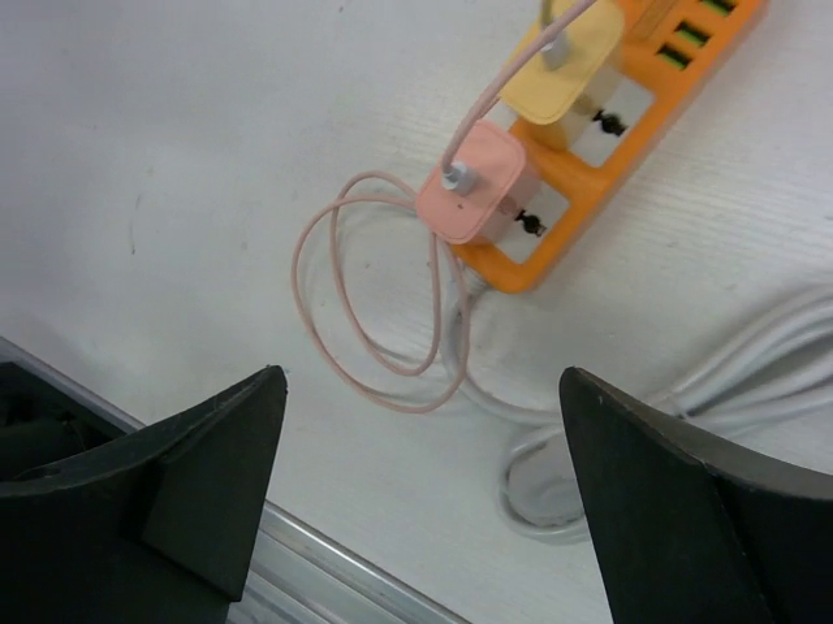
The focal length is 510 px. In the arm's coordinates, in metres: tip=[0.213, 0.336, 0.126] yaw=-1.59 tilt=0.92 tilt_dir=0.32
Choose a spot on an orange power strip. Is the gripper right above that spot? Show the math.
Orange power strip: pixel (612, 143)
Where the gripper would land: (517, 351)
Gap right in the image: about 0.046 m
Gap up in the image: about 0.087 m
Image right, in the arm's axes = (cos(yaw), sin(yaw)) = (cos(-1.59), sin(-1.59)) = (-0.019, -1.000)
Image up, in the arm's axes = (-sin(yaw), cos(yaw)) = (1.000, -0.019)
Move = gap right * image right + gap up * image up = 0.046 * (-0.019, -1.000) + 0.087 * (1.000, -0.019) = (0.086, -0.048) m
Target = tip + move = (0.213, 0.336) + (0.086, -0.048) = (0.299, 0.288) m
Length of the move = sqrt(0.086^2 + (-0.048)^2) = 0.098 m
Lined up (within 0.02 m)? 0.098 >= 0.02, so no
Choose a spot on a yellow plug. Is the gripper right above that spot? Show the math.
Yellow plug: pixel (566, 72)
Where the gripper would land: (517, 351)
Gap right in the image: about 0.035 m
Gap up in the image: about 0.099 m
Image right, in the arm's axes = (cos(yaw), sin(yaw)) = (cos(-1.59), sin(-1.59)) = (-0.019, -1.000)
Image up, in the arm's axes = (-sin(yaw), cos(yaw)) = (1.000, -0.019)
Move = gap right * image right + gap up * image up = 0.035 * (-0.019, -1.000) + 0.099 * (1.000, -0.019) = (0.098, -0.037) m
Target = tip + move = (0.213, 0.336) + (0.098, -0.037) = (0.311, 0.299) m
Length of the move = sqrt(0.098^2 + (-0.037)^2) = 0.105 m
Lined up (within 0.02 m)? 0.105 >= 0.02, so no
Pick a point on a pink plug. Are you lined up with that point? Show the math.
Pink plug: pixel (471, 198)
Where the gripper would land: (517, 351)
Gap right in the image: about 0.002 m
Gap up in the image: about 0.060 m
Image right, in the arm's axes = (cos(yaw), sin(yaw)) = (cos(-1.59), sin(-1.59)) = (-0.019, -1.000)
Image up, in the arm's axes = (-sin(yaw), cos(yaw)) = (1.000, -0.019)
Move = gap right * image right + gap up * image up = 0.002 * (-0.019, -1.000) + 0.060 * (1.000, -0.019) = (0.060, -0.003) m
Target = tip + move = (0.213, 0.336) + (0.060, -0.003) = (0.273, 0.333) m
Length of the move = sqrt(0.060^2 + (-0.003)^2) = 0.060 m
Lined up (within 0.02 m)? 0.060 >= 0.02, so no
